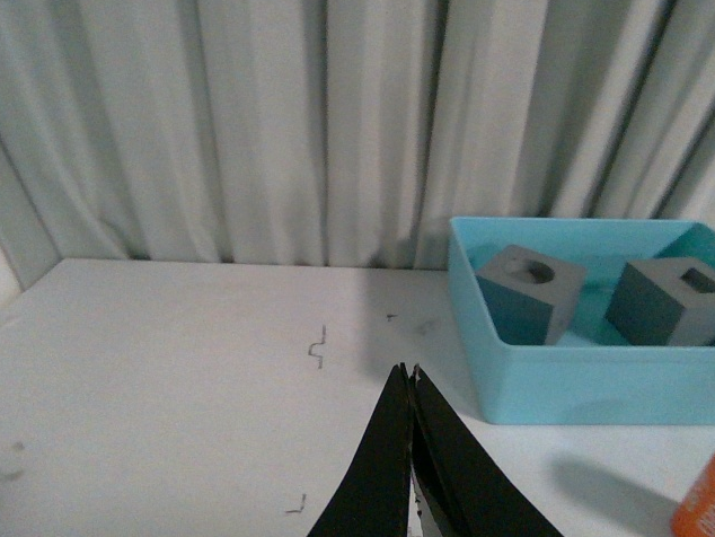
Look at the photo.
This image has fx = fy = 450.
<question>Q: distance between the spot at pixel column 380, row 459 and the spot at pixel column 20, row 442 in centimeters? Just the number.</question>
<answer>46.2</answer>
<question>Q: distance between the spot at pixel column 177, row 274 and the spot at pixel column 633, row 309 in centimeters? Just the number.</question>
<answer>57.0</answer>
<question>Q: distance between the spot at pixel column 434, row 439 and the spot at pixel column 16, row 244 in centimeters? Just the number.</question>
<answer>67.3</answer>
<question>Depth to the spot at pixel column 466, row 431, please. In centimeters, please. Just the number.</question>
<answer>7.7</answer>
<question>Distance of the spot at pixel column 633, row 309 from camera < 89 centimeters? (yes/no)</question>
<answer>yes</answer>
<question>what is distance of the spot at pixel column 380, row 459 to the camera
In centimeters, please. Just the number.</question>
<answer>7.0</answer>
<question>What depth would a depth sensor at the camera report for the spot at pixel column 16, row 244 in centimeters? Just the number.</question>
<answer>57.1</answer>
